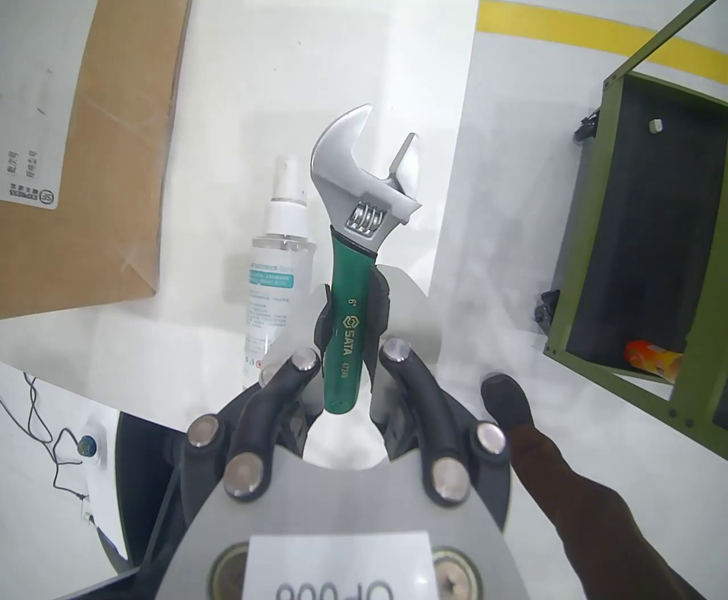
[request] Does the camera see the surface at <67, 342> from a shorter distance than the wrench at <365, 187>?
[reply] no
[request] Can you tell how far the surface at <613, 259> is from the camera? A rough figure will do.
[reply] 559 mm
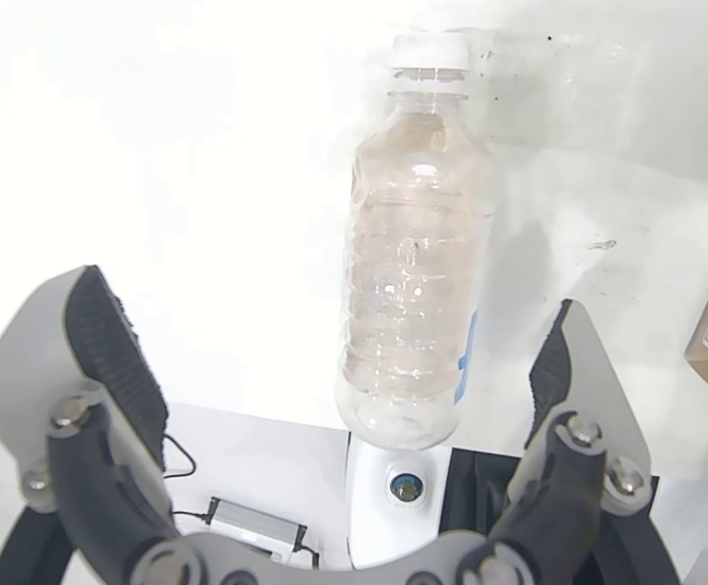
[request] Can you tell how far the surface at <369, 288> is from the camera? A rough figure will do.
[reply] 194 mm
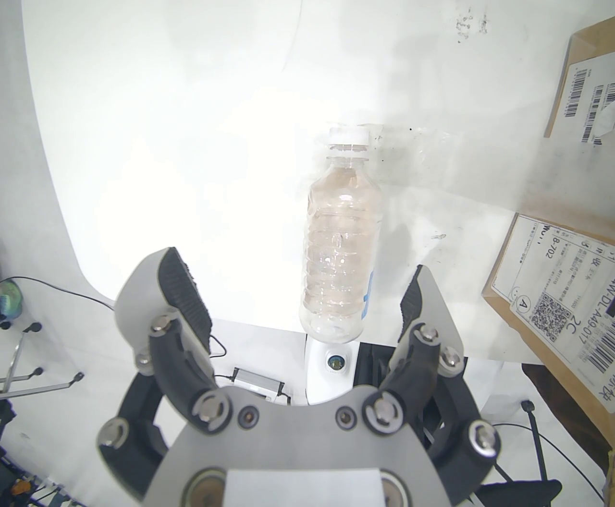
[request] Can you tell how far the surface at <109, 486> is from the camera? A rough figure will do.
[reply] 1876 mm
